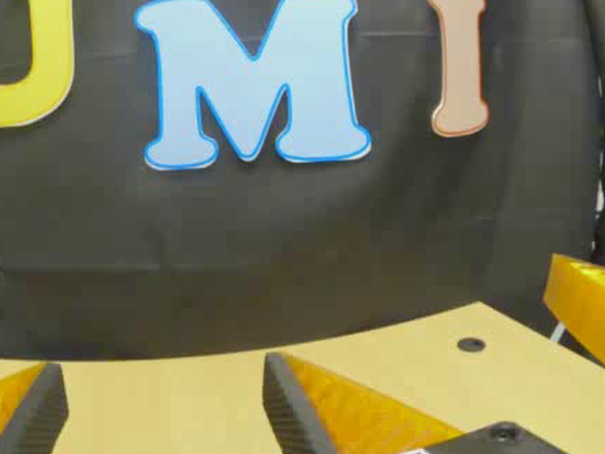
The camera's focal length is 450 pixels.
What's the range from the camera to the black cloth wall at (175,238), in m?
Estimated at 0.774 m.
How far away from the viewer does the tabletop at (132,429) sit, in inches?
Depth: 21.9 in.
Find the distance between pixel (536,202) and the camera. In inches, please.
Looks like 38.5 in.
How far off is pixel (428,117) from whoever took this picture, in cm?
86.3 cm from the camera.
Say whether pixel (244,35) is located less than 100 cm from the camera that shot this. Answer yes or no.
Yes
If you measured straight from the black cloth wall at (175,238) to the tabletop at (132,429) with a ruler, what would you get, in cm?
Looks like 38.9 cm.
